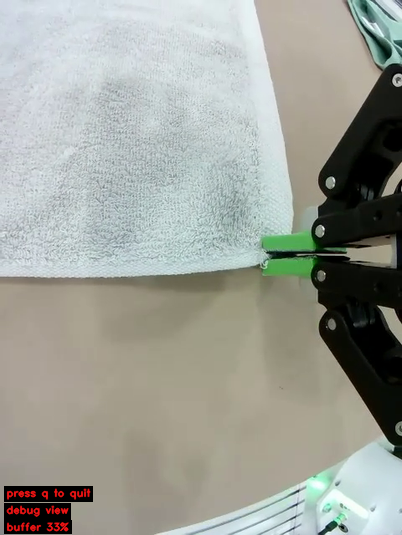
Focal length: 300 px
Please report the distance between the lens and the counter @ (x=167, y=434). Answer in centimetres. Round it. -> Around 14 centimeters.
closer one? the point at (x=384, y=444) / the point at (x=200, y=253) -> The point at (x=200, y=253).
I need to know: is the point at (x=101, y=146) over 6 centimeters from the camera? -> Yes.
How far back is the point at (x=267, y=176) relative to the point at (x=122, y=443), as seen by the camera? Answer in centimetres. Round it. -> Around 4 centimeters.
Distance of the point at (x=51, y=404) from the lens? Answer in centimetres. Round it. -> Around 11 centimeters.
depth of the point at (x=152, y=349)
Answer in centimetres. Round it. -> Around 14 centimeters.
